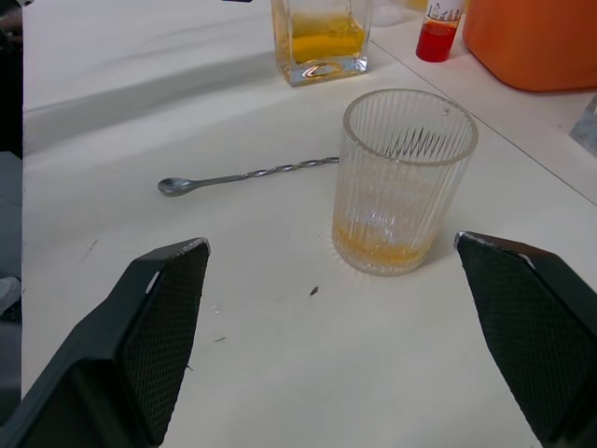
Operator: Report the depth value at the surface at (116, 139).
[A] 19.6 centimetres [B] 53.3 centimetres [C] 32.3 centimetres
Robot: C
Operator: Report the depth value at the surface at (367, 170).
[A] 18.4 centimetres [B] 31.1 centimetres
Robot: A
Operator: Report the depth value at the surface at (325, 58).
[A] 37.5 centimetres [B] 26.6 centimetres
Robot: A
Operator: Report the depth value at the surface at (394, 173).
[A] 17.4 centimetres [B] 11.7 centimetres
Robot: A
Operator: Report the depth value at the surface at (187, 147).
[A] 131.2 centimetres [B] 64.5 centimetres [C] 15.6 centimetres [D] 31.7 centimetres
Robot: D
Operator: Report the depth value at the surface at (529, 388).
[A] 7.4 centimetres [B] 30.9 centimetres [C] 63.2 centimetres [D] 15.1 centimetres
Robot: A
